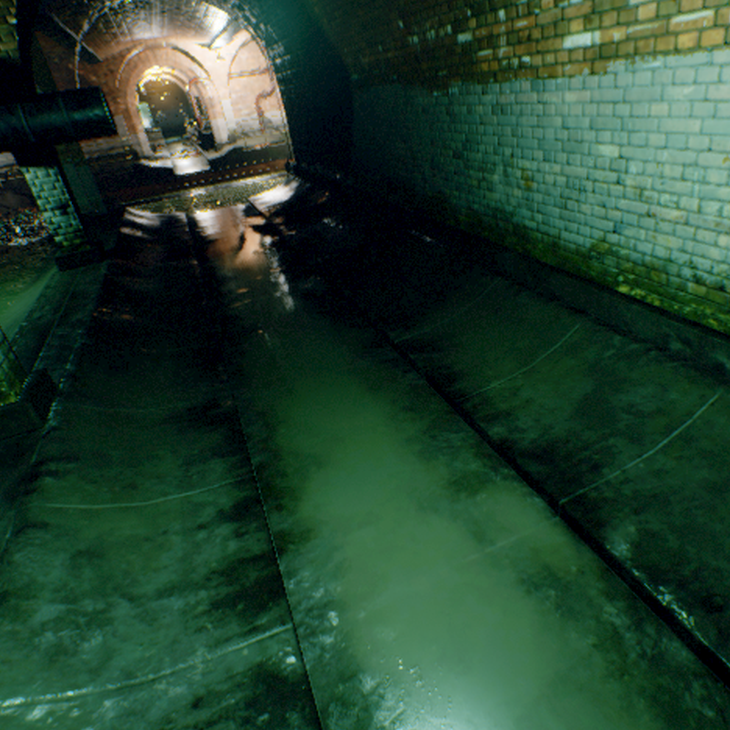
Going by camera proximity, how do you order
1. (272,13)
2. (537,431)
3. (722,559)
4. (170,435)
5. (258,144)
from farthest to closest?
(258,144), (272,13), (170,435), (537,431), (722,559)

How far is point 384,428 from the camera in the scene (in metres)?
4.05

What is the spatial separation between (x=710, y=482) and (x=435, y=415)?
1930 mm

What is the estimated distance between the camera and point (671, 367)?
3375 millimetres

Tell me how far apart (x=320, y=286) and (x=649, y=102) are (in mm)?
4728

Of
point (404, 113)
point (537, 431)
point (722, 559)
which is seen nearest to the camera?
point (722, 559)

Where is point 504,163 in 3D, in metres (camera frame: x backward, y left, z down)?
(-4.83, -1.39, -2.00)

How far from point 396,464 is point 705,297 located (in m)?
2.40

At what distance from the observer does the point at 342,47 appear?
25.3 feet

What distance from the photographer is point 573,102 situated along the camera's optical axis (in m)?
3.76

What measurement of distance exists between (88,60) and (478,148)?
21062 millimetres

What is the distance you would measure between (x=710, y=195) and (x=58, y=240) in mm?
8464

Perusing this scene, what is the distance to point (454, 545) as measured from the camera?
297 cm

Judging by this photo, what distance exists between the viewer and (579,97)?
12.1 ft

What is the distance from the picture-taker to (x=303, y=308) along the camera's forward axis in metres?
6.52

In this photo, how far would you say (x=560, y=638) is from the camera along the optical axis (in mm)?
2402

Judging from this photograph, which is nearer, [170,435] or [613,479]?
[613,479]

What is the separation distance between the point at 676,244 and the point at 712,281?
1.16 ft

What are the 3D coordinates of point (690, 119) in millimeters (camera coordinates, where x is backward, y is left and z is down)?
(-2940, -2002, -1509)

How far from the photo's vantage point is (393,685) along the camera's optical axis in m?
2.36

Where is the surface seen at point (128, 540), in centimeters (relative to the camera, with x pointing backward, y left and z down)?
(-312, 142, 106)

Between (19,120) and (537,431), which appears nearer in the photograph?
(537,431)

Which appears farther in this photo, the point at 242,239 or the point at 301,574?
the point at 242,239
